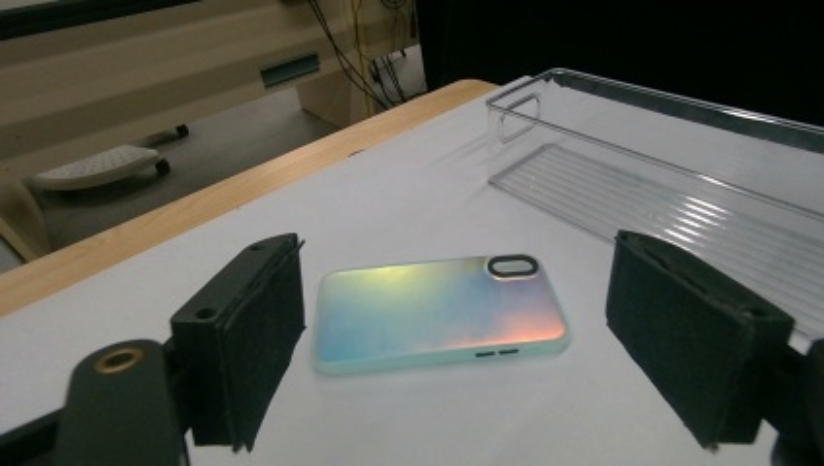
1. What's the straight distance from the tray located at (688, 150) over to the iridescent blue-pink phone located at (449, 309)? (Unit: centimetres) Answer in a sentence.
Measured in 3D, the distance from the tray located at (688, 150) to the iridescent blue-pink phone located at (449, 309) is 29.0 centimetres.
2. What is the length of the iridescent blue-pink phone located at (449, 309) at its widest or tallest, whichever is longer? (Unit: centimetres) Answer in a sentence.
At full length, the iridescent blue-pink phone located at (449, 309) measures close to 14.7 centimetres.
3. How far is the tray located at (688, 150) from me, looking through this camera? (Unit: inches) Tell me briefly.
The tray located at (688, 150) sits 15.1 inches from the camera.
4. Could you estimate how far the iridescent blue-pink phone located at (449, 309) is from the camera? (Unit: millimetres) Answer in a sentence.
The iridescent blue-pink phone located at (449, 309) has a depth from the camera of 256 millimetres.
